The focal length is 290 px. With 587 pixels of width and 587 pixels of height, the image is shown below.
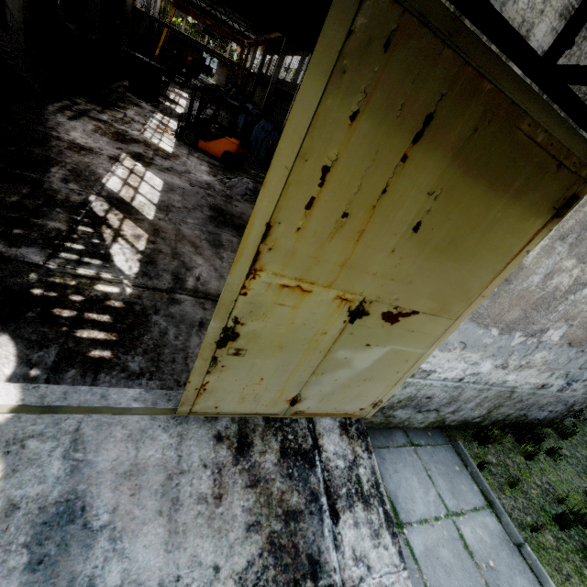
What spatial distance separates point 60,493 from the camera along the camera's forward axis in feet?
8.25

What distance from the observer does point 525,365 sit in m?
4.79

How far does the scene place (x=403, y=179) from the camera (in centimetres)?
217

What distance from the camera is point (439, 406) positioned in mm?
4996

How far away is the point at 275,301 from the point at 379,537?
3.20m

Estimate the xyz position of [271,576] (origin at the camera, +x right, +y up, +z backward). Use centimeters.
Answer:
(-22, -271, -281)

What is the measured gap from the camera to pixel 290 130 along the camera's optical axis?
179 cm

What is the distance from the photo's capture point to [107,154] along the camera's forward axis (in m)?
8.24

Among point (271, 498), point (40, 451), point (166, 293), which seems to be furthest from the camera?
point (166, 293)

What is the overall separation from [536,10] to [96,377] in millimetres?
4723

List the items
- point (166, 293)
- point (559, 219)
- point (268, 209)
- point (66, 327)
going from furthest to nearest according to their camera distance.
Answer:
point (166, 293) → point (66, 327) → point (559, 219) → point (268, 209)

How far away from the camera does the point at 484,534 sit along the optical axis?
4270 mm

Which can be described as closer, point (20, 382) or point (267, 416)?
point (20, 382)

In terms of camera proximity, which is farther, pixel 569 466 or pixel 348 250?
pixel 569 466

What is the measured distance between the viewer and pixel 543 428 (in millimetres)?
7352

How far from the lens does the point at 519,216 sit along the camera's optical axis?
2686 mm

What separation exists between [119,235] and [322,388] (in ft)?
15.3

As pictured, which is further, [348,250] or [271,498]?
[271,498]

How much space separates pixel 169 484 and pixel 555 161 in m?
4.51

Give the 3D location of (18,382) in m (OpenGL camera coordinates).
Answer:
(-2.73, -0.88, -2.91)

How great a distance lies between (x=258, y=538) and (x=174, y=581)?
0.80m

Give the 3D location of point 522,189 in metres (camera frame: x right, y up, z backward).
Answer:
(1.95, 0.89, -2.50)

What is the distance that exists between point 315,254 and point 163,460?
2594 millimetres
